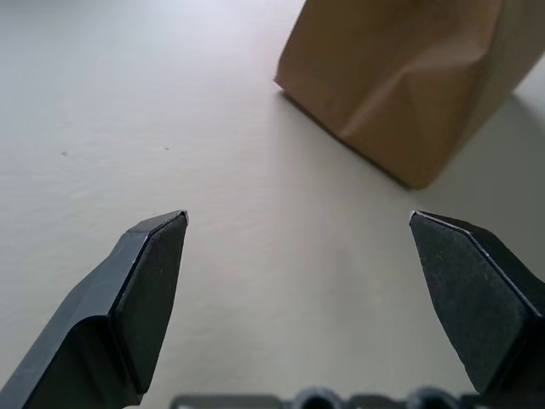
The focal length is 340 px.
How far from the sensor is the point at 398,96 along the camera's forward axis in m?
0.165

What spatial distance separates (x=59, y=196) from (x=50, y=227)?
1.5 cm

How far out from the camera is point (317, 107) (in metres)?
0.194

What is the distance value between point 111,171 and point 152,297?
8.9 cm

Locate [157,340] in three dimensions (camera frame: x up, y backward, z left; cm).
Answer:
(-3.0, -7.5, 2.6)

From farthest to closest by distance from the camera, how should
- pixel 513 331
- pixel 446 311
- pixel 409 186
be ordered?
pixel 409 186 → pixel 446 311 → pixel 513 331

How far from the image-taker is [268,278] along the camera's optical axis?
5.21 inches

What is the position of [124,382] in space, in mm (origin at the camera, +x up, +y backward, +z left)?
(-35, -67, 29)

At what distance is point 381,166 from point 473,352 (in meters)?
0.127

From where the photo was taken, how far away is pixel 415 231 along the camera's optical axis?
0.101 m

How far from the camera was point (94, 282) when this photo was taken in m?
0.064

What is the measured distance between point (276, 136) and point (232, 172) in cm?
3.7

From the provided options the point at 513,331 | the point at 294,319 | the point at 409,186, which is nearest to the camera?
the point at 513,331

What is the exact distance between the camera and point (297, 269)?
0.449 ft

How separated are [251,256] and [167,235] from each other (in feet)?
0.186

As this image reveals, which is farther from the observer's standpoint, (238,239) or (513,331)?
(238,239)

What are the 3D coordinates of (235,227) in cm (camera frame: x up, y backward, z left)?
(-0.9, -14.3, 1.5)

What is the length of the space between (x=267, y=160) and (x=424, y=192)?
86 millimetres

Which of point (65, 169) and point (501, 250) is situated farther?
point (65, 169)

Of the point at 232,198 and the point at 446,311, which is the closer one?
the point at 446,311

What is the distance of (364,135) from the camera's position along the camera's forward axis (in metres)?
0.182

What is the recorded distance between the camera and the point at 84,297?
0.061 metres

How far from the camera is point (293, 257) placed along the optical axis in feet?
0.460
